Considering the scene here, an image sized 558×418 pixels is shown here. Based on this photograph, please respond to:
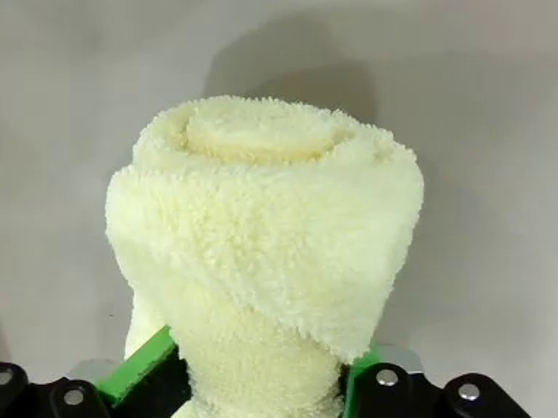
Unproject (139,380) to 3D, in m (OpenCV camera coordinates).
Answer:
(-0.030, 0.037, 0.107)

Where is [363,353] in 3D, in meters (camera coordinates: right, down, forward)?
(0.019, 0.034, 0.119)

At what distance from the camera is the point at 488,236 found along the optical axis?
0.162 m

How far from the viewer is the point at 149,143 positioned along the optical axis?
0.390 ft

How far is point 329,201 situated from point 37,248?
0.148m

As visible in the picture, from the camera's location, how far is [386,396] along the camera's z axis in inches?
3.83

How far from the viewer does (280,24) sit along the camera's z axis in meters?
0.144

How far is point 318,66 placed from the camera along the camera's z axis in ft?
0.483

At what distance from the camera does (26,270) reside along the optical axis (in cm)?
21.0

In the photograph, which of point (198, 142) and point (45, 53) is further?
point (45, 53)

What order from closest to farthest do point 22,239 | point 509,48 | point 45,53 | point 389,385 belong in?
point 389,385, point 509,48, point 45,53, point 22,239

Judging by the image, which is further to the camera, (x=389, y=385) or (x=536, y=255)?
(x=536, y=255)

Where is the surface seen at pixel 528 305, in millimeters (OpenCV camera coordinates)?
(88, 35, 171)

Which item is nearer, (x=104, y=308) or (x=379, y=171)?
(x=379, y=171)

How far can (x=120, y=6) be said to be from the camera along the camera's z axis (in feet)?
0.491

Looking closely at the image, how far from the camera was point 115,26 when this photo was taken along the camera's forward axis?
0.502ft

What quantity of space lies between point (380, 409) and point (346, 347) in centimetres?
2.3

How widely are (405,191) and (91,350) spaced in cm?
17.3

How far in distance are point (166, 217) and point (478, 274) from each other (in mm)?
110

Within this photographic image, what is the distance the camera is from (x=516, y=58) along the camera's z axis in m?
0.135

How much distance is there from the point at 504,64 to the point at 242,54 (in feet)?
0.250

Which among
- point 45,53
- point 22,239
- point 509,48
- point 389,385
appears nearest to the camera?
point 389,385

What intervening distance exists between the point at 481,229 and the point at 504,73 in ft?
0.167
